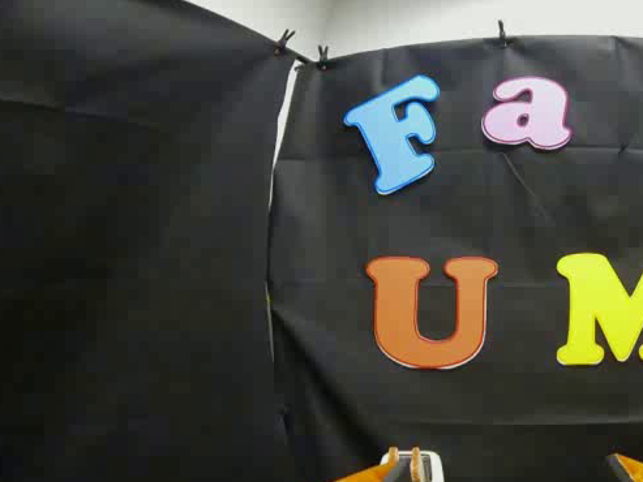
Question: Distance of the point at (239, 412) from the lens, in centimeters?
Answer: Roughly 94.6 centimeters.

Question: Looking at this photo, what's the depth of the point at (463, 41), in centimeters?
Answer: Roughly 101.8 centimeters.

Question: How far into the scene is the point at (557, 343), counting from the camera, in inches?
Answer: Roughly 29.7 inches.

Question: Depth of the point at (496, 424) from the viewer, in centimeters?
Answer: Roughly 77.7 centimeters.

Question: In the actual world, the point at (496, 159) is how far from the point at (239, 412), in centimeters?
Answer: Roughly 92.6 centimeters.

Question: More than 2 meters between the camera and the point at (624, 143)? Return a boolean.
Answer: False

